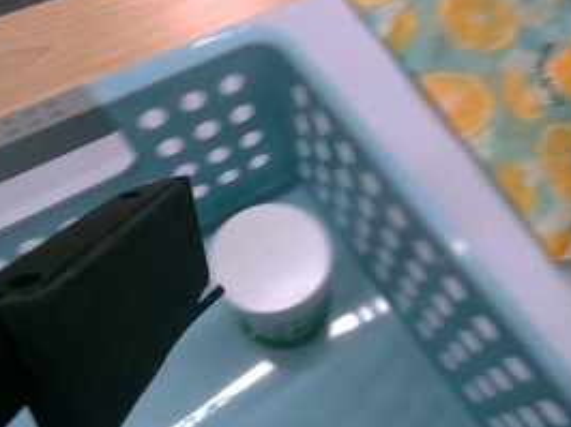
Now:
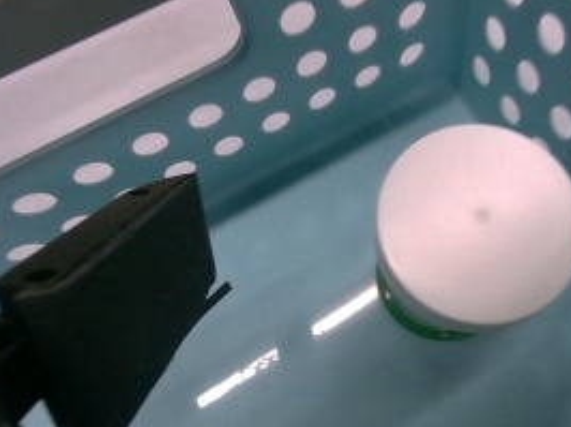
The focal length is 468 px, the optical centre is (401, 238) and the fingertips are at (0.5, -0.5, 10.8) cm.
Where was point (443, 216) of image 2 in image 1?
[249, 257]
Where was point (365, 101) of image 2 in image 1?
[233, 191]
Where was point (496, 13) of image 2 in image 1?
[297, 138]
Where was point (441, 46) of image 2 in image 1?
[280, 154]
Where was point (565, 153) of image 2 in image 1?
[344, 217]
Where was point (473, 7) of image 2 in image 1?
[287, 134]
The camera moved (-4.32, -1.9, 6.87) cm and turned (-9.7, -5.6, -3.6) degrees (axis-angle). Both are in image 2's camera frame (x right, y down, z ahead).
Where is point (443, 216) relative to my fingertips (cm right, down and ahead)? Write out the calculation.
Same point in image 1: (249, 257)
Lens distortion: small
With the camera's turn undone = (249, 257) rotated by (9.7, 5.6, 3.6) degrees = (299, 170)
Disparity in x = 299 - 443 = -144 px
Pixels from centre = 299 - 401 = -102 px
Depth = (focal length * move right - pixels from centre * move ahead) / disparity = (468 * (-4.32) - (-102) * 6.87) / (-144) = (-2021.76 - (-700.74)) / (-144) = -1321.02 / (-144) = 9.2 cm
Right of the camera = (x - centre x) * depth / focal length = (443 - 401) * 9.2 / 468 = 0.8 cm
Down from the camera = (y - centre y) * depth / focal length = (216 - 238) * 9.2 / 468 = -0.4 cm
Offset = (right, down, depth) - fingertips = (0.8, -0.4, 9.2) - (0.5, -0.5, 10.8) = (0.3, 0.1, -1.6) cm
If I closed now, would that point be between the fingertips? yes
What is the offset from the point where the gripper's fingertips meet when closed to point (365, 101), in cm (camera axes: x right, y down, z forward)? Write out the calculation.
Same point in image 1: (233, 191)
Lens distortion: small
With the camera's turn undone = (233, 191) rotated by (9.7, 5.6, 3.6) degrees = (284, 102)
Disparity in x = 284 - 365 = -81 px
Pixels from centre = 284 - 401 = -117 px
Depth = (focal length * move right - pixels from centre * move ahead) / disparity = (468 * (-4.32) - (-117) * 6.87) / (-81) = (-2021.76 - (-803.79)) / (-81) = -1217.97 / (-81) = 15.0 cm
Right of the camera = (x - centre x) * depth / focal length = (365 - 401) * 15.0 / 468 = -1.2 cm
Down from the camera = (y - centre y) * depth / focal length = (101 - 238) * 15.0 / 468 = -4.4 cm
Offset = (right, down, depth) - fingertips = (-1.2, -4.4, 15.0) - (0.5, -0.5, 10.8) = (-1.7, -3.9, 4.2) cm
If I closed now, would that point be between the fingertips? no
